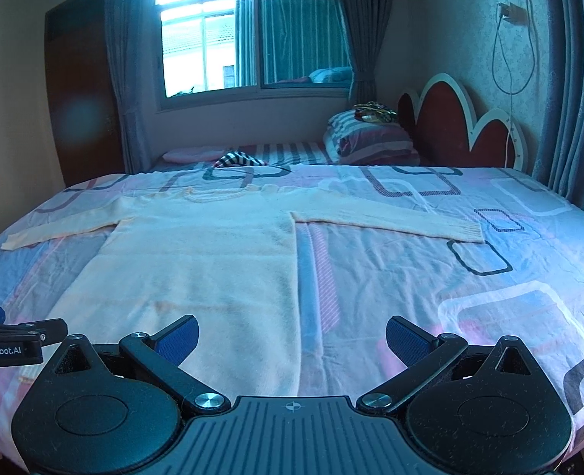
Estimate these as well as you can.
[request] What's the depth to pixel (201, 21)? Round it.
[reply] 185 centimeters, roughly.
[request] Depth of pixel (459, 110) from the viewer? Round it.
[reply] It's 127 centimeters away.
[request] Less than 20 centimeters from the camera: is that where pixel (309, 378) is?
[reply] Nope.
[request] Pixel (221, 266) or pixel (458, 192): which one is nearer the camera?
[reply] Going with pixel (221, 266).
